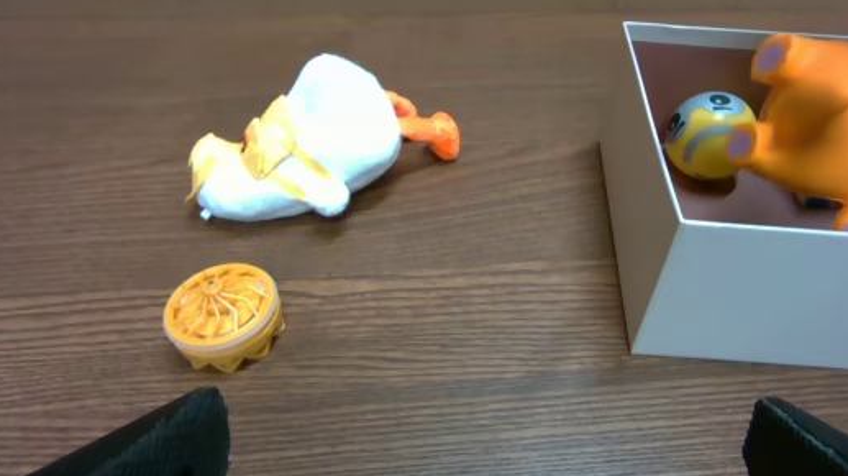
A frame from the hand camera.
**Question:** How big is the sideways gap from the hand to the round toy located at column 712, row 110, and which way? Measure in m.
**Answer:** Right 0.141m.

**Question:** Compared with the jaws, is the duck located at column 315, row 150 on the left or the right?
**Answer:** Left.

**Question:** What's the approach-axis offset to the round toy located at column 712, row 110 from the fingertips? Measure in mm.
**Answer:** 265mm.

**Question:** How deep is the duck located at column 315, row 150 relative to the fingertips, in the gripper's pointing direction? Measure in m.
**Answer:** 0.222m.

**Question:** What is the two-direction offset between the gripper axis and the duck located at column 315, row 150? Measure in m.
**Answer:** Left 0.100m, then down 0.023m.

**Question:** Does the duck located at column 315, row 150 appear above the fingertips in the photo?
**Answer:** Yes.

